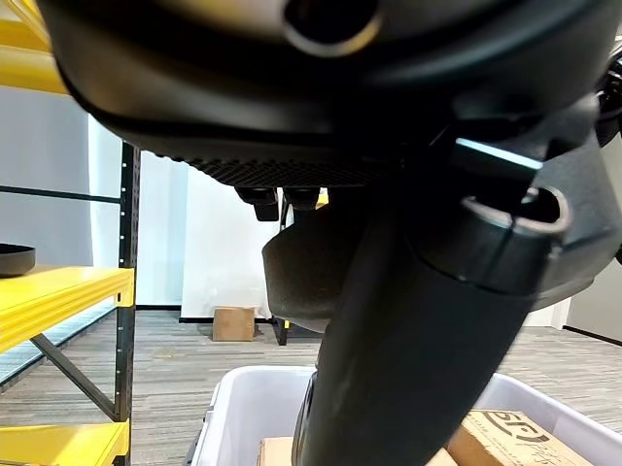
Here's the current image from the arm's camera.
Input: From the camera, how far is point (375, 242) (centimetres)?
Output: about 6.8 cm
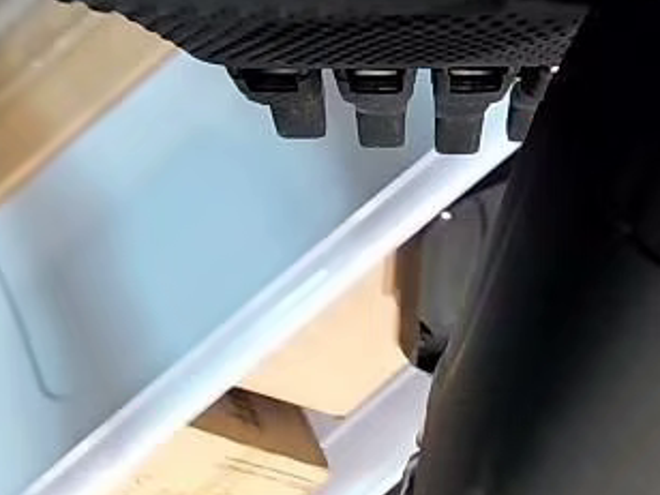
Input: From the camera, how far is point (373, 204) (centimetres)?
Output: about 35.5 cm
